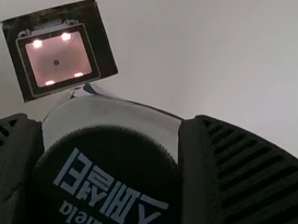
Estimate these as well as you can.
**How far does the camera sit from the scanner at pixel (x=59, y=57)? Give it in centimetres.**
About 30.8 centimetres

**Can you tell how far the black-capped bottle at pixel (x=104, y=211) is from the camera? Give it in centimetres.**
About 10.4 centimetres

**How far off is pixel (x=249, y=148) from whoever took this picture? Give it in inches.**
About 4.2 inches

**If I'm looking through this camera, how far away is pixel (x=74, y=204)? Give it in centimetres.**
About 10.4 centimetres

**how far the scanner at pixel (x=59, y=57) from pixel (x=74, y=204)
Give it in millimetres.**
About 218 millimetres

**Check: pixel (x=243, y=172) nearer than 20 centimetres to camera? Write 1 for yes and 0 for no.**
1

